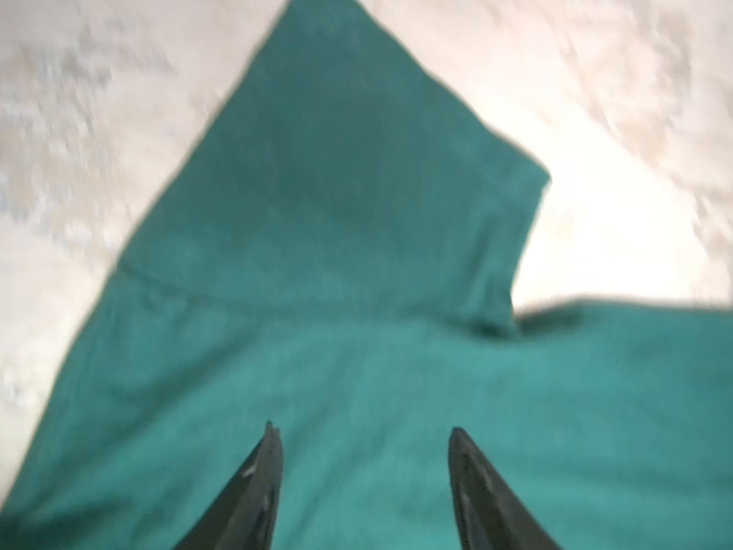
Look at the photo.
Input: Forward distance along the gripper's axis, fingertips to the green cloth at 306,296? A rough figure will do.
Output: 10 centimetres
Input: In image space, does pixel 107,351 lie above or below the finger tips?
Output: above
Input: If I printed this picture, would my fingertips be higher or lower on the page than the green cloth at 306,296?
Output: lower
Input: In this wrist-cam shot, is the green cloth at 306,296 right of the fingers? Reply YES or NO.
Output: NO
